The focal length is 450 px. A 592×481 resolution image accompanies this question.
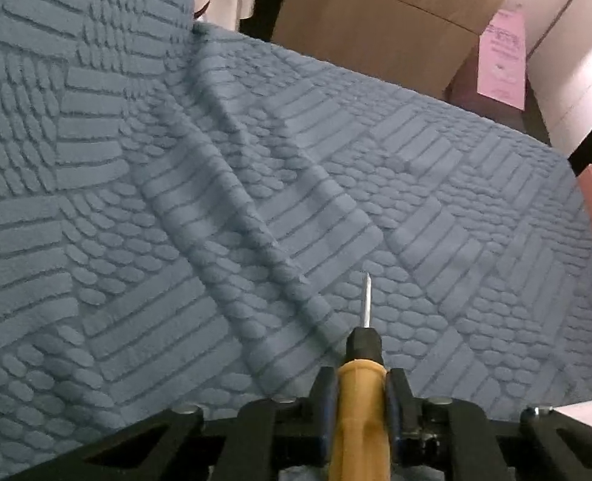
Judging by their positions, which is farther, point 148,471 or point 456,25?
point 456,25

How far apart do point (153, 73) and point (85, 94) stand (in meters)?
0.085

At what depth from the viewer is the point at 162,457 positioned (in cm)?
7.4

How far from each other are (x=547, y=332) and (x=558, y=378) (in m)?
0.033

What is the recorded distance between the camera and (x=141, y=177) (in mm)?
260

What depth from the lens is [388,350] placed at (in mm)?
232

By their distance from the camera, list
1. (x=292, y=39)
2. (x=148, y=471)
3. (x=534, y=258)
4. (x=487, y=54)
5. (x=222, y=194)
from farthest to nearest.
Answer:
(x=487, y=54), (x=292, y=39), (x=534, y=258), (x=222, y=194), (x=148, y=471)

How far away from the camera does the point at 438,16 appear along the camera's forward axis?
2.690 ft

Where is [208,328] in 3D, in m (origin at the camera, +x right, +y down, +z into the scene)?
(-0.044, 0.042, 0.218)

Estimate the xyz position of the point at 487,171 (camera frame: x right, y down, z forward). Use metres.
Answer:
(0.151, -0.057, 0.338)

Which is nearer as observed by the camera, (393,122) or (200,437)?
(200,437)

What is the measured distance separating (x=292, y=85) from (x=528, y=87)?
46.20 inches

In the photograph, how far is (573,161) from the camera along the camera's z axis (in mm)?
401

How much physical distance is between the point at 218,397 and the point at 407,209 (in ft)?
0.560

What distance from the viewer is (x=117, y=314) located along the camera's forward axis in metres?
0.211

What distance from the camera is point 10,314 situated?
0.172 metres

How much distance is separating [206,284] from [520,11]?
130.7 cm

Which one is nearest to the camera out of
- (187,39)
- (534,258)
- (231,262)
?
(231,262)

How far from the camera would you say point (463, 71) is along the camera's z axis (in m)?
1.105

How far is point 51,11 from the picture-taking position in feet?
0.537

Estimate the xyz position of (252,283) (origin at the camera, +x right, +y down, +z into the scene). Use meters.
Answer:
(-0.023, 0.022, 0.236)

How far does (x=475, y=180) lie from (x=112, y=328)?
27.2cm

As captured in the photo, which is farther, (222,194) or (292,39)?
(292,39)
